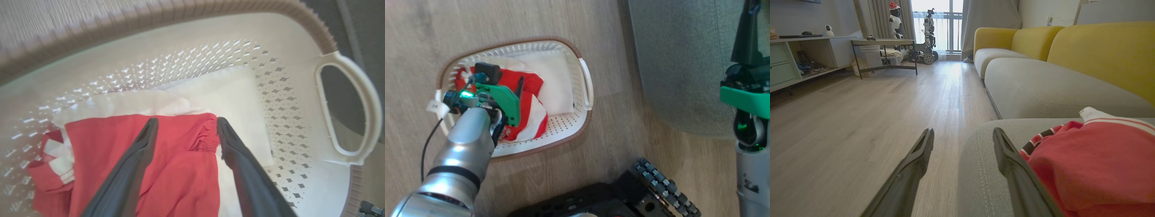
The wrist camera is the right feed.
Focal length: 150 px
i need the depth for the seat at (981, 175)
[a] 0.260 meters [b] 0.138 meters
[a]
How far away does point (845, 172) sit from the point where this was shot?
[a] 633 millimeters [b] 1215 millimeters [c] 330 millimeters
[a]
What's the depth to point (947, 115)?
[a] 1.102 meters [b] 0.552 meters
[a]
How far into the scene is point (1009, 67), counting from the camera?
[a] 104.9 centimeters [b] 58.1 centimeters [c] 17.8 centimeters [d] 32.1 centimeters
[a]
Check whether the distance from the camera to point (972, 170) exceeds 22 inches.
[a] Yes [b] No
[b]
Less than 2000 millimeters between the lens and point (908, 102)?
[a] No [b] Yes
[b]
